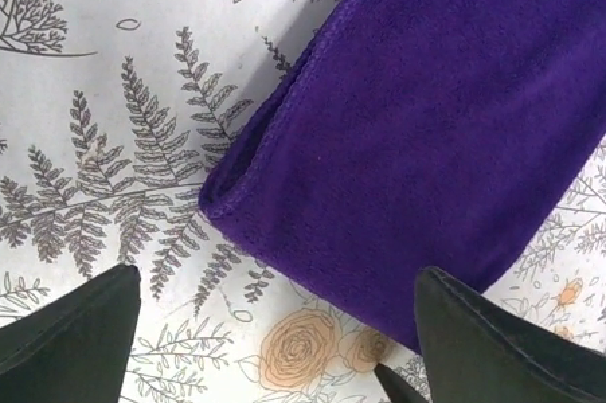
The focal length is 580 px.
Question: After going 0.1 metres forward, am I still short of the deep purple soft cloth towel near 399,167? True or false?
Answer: false

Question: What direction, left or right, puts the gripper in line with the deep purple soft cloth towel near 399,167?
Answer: The answer is right.

